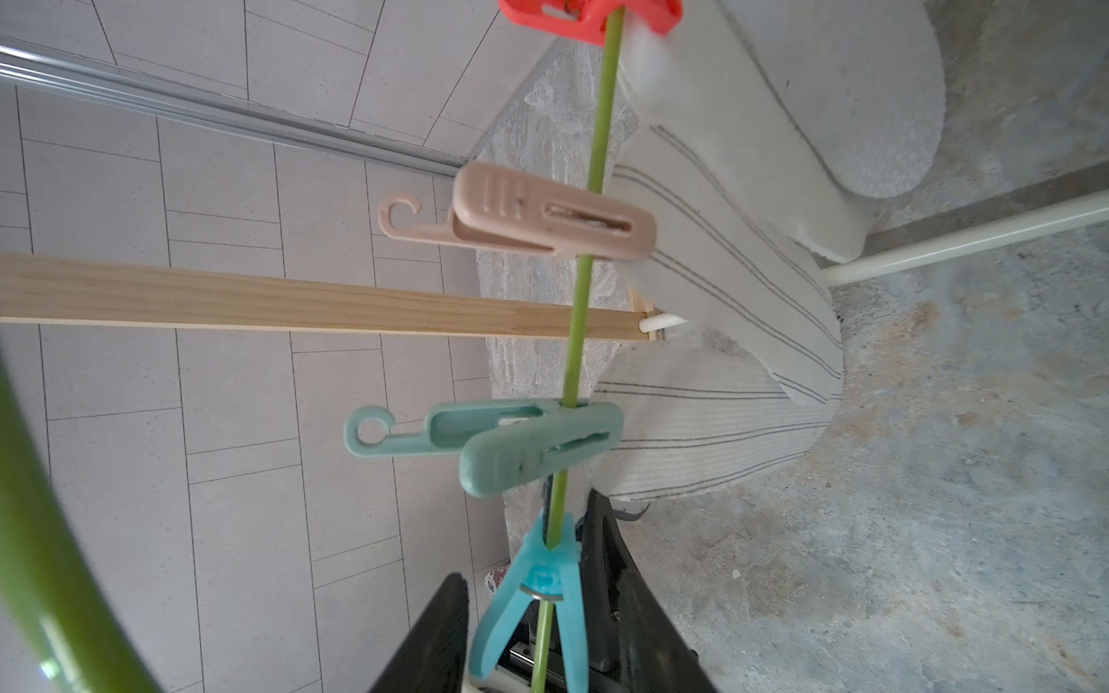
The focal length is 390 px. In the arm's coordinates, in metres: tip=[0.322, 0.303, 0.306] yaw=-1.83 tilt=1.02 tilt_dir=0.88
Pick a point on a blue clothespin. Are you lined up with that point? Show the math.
Blue clothespin: at (539, 587)
Where the gripper would land, going straight down: (903, 425)
Gap right in the picture ≈ -0.017 m
Gap up in the picture ≈ -0.014 m
Picture right, in the arm's axes = (cos(yaw), sin(yaw)) = (cos(-1.83), sin(-1.83)) = (-0.256, -0.967)
Picture up, in the arm's axes = (-sin(yaw), cos(yaw)) = (0.967, -0.256)
Move = gap right * picture right + gap up * picture up = -0.017 * (-0.256, -0.967) + (-0.014) * (0.967, -0.256) = (-0.009, 0.020) m
Target = tip + move = (0.322, 0.303) + (-0.009, 0.020) = (0.313, 0.323) m
Length of the move = sqrt((-0.009)^2 + 0.020^2) = 0.022 m
Lined up (within 0.02 m)? 0.022 >= 0.02, so no
